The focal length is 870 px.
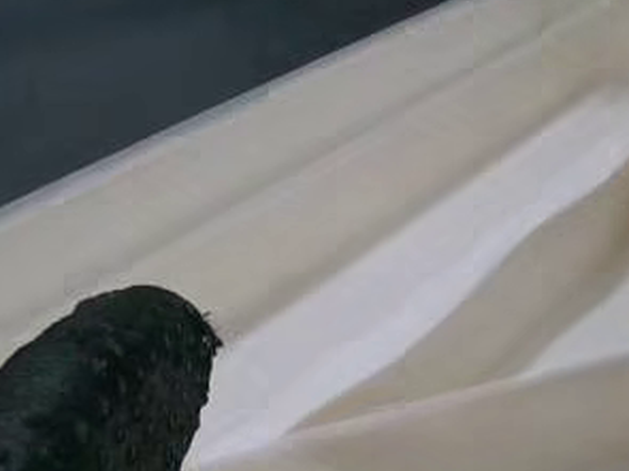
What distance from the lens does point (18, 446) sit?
6.8 cm

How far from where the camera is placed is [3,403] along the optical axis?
0.241 ft

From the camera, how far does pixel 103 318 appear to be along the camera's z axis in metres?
0.087

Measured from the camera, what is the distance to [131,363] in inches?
3.26

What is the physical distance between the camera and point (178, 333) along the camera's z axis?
95mm

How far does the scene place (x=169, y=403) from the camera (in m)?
0.092

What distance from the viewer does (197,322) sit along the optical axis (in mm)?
102
